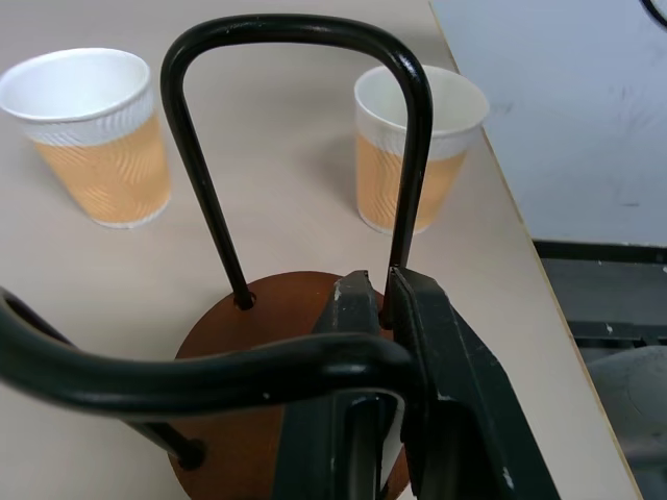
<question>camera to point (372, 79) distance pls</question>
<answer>23.9 centimeters.</answer>
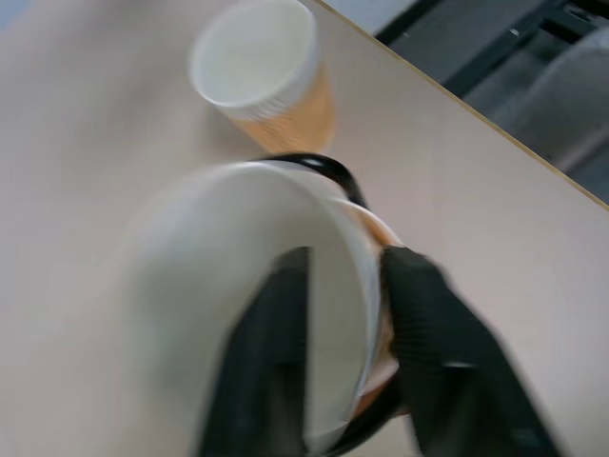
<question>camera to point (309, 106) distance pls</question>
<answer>22.3 centimeters.</answer>
